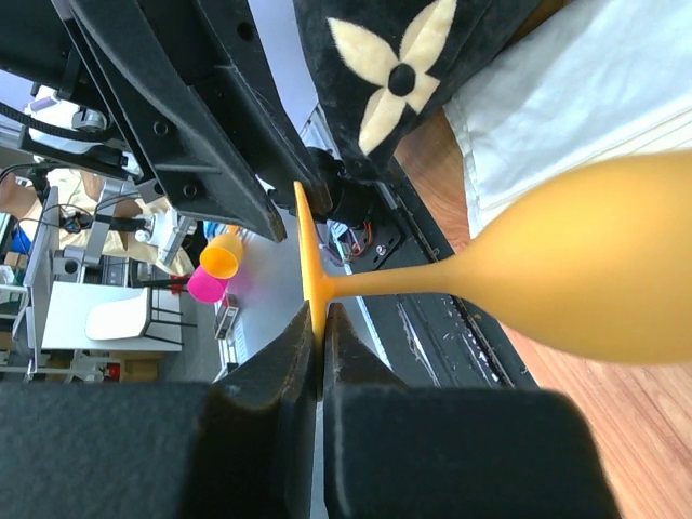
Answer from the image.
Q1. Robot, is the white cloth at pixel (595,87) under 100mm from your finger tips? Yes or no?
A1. No.

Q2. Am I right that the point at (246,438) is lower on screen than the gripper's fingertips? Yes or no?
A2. Yes.

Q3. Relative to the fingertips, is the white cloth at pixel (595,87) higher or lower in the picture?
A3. Higher.

